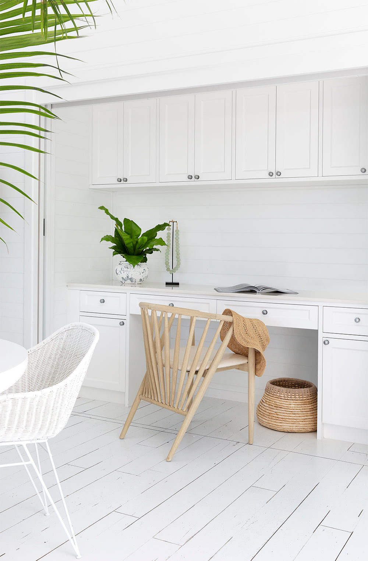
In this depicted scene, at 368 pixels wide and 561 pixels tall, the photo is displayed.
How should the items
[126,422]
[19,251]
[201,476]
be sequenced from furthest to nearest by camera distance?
[19,251]
[126,422]
[201,476]

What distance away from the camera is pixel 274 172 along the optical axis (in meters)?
3.34

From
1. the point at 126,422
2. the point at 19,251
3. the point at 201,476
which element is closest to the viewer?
the point at 201,476

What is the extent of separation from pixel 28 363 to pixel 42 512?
59 cm

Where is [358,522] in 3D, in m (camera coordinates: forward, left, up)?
(2.04, -0.69, -0.96)

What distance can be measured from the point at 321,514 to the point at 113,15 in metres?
2.93

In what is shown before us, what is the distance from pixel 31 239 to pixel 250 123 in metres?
1.63

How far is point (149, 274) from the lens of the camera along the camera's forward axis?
4207mm

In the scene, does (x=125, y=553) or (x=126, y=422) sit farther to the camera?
(x=126, y=422)

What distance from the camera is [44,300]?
11.5 ft

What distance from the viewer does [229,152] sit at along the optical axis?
346cm

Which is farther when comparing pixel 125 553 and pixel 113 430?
pixel 113 430

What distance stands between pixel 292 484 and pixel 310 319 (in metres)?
0.98

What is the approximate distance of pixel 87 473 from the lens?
2.44 m

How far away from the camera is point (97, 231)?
13.7 feet

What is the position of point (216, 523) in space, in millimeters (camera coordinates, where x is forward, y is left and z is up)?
(1996, -126, -943)

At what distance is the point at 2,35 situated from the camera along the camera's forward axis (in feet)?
3.87

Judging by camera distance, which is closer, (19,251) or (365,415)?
(365,415)

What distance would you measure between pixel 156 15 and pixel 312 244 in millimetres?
1766

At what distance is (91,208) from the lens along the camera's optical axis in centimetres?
407

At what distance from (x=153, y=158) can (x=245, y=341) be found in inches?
64.8

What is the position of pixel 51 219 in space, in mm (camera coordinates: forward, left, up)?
(3547, 914, 420)

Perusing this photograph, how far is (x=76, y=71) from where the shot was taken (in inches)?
126
